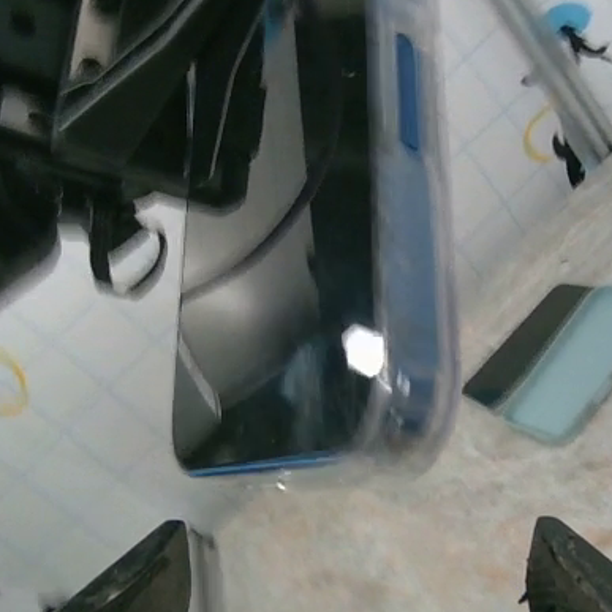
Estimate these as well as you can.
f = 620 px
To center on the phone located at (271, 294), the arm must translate left.
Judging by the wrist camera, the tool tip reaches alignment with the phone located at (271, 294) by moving up.
